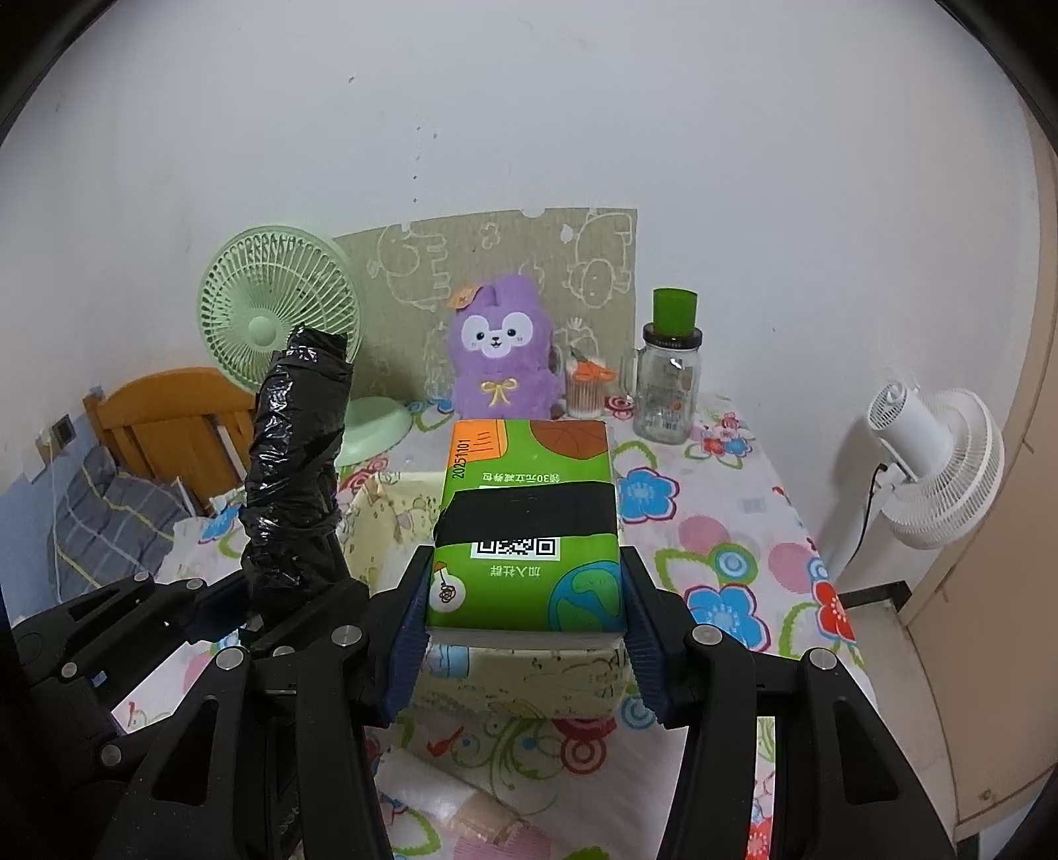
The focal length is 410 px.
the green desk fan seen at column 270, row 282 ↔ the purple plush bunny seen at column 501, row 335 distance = 282mm
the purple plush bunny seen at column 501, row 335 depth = 487mm
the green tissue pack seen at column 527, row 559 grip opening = 50mm
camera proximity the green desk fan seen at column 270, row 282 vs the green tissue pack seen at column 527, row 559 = the green tissue pack
